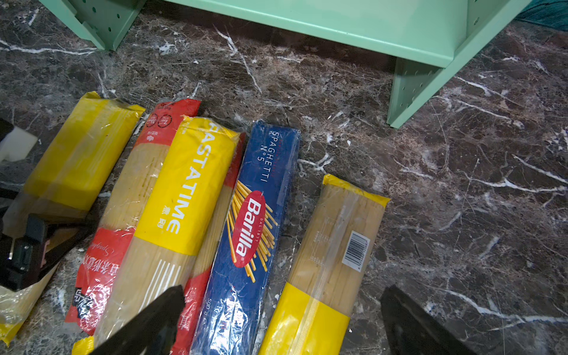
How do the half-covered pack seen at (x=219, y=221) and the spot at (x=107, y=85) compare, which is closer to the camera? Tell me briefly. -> That would be the half-covered pack seen at (x=219, y=221).
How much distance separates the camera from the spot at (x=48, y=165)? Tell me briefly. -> The spot at (x=48, y=165) sits about 10.2 inches away.
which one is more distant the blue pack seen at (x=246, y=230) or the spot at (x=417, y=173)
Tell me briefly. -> The spot at (x=417, y=173) lies farther out.
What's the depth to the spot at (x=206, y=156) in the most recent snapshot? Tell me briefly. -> About 9.0 inches from the camera.
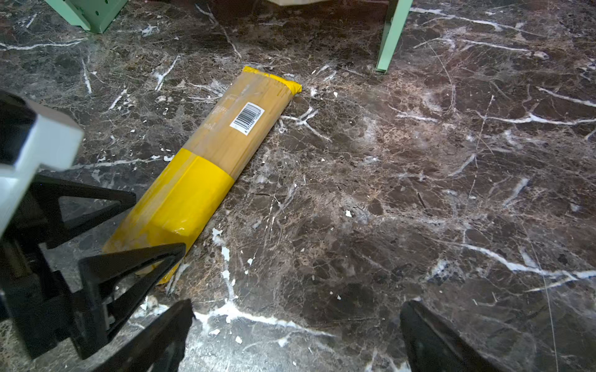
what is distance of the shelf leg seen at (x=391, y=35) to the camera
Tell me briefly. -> It's roughly 9.2 inches from the lens.
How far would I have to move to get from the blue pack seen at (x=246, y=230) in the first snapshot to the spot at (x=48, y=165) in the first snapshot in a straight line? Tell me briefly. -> I get 10.8 inches.
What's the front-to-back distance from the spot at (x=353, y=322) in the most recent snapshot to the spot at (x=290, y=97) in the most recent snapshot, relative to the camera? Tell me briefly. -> Just about 3.1 inches.
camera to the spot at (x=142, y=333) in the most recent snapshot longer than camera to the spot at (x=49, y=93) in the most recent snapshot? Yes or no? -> No
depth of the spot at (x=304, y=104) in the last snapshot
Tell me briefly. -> Looks like 11.1 inches.
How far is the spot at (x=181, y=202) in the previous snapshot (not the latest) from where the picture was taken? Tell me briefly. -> It's 8.4 inches away.
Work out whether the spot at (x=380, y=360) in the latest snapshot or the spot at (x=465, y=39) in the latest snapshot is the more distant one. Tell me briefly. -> The spot at (x=465, y=39) in the latest snapshot is the more distant one.
